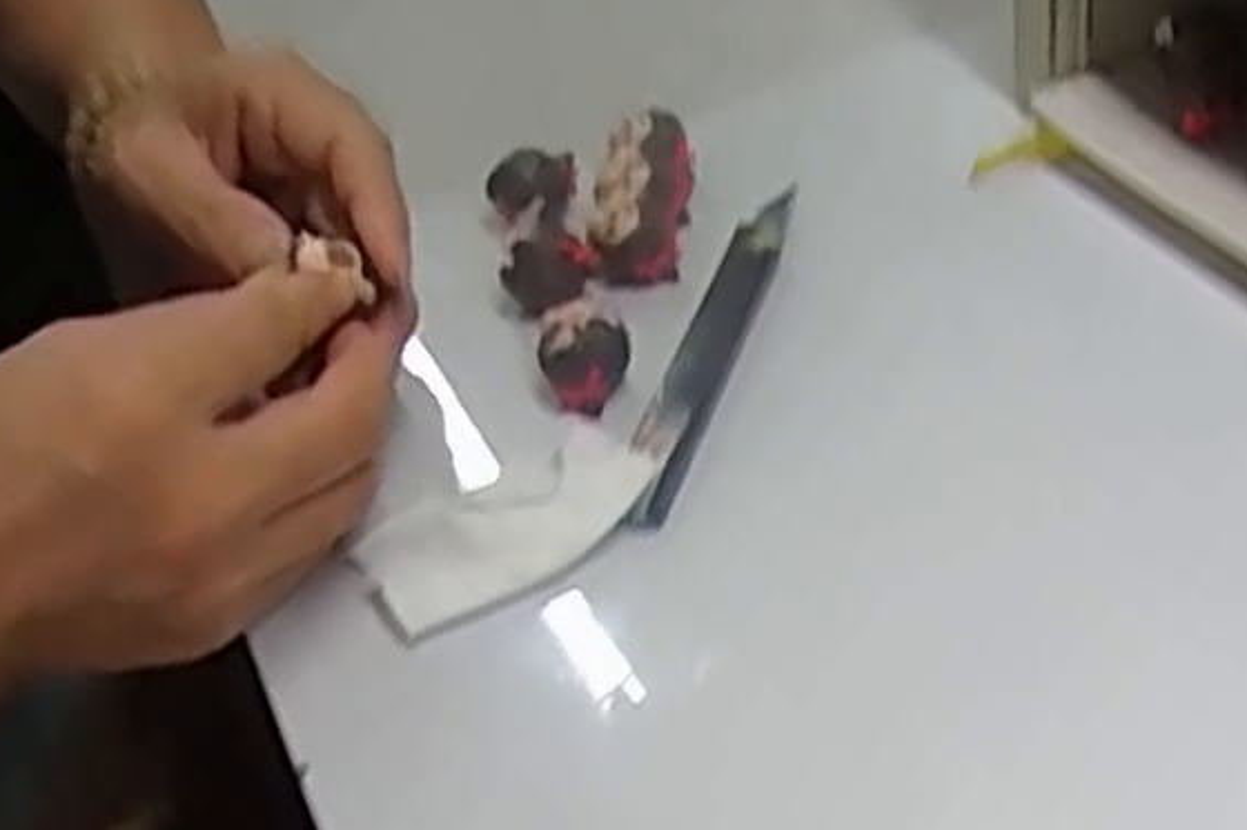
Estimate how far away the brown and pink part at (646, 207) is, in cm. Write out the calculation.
Edges: (658, 106), (625, 286)
Actual size across the view ≈ 5.5 cm
Size in the image = √((658 - 625)² + (286 - 106)²) = 183 px
Focal length ≈ 1610 px
Depth = focal length × actual size / size in the image = 1610 × 5.5 / 183 = 48.4 cm
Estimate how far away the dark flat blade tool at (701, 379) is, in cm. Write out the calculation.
Edges: (780, 193), (631, 528)
Actual size across the view ≈ 10.0 cm
Size in the image = √((780 - 631)² + (528 - 193)²) = 367 px
Depth = focal length × actual size / size in the image = 1610 × 10.0 / 367 = 43.9 cm
